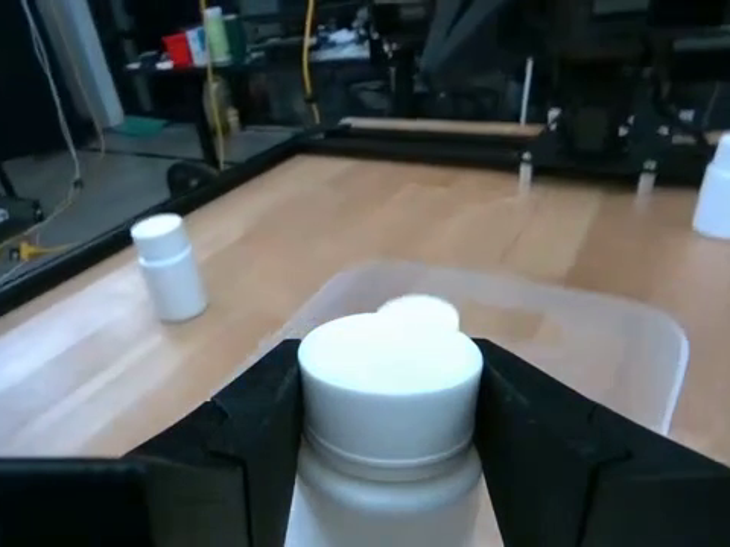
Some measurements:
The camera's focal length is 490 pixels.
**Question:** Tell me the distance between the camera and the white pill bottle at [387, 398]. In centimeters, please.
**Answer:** 8.4 cm.

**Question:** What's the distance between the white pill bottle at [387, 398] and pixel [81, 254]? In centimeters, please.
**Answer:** 44.7 cm.

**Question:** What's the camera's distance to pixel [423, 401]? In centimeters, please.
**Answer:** 8.5 cm.

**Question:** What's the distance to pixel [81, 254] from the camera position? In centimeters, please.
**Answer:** 43.8 cm.

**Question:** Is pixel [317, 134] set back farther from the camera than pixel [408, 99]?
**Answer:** No.

